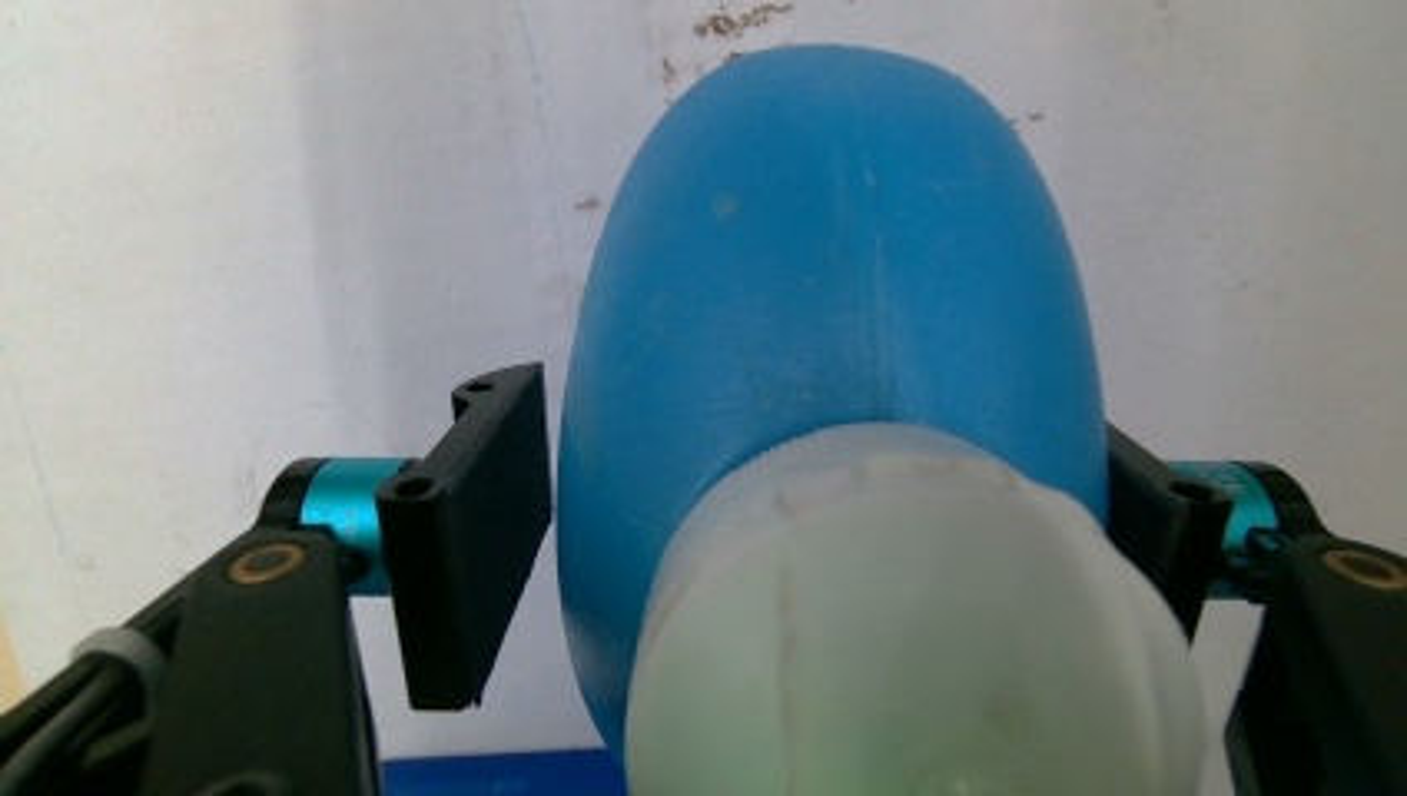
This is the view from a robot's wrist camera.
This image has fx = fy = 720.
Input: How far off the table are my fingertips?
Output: 113mm
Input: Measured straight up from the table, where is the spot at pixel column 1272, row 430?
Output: 0mm
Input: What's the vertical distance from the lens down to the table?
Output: 223mm
